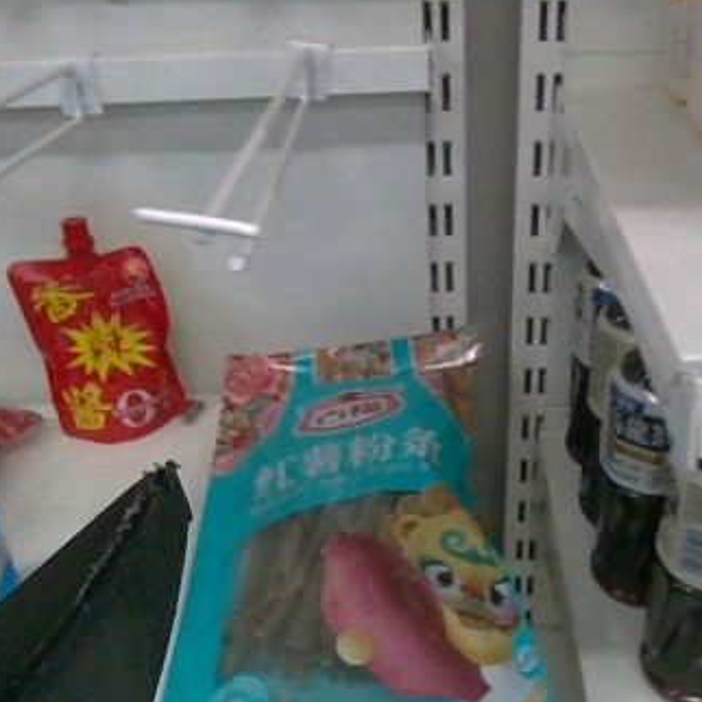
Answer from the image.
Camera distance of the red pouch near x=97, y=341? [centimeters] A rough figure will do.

It's about 62 cm away.

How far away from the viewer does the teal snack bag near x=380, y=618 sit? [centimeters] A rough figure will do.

Estimated at 45 cm.

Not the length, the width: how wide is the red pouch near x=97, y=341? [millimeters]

Best guess: 95 mm.

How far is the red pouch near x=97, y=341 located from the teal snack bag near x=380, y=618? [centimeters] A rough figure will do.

Roughly 31 cm in a straight line.

